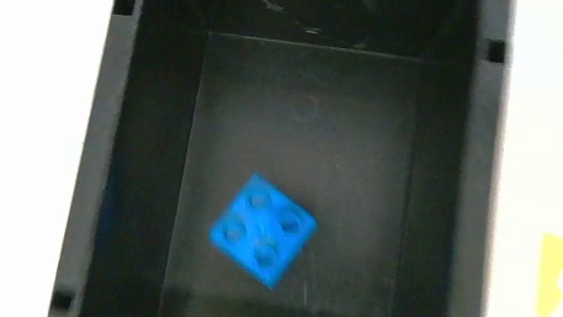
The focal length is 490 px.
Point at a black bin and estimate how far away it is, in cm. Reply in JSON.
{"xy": [139, 112], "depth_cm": 16.4}
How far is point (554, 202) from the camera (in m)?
0.21
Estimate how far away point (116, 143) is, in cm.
15.0
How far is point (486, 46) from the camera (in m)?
0.15
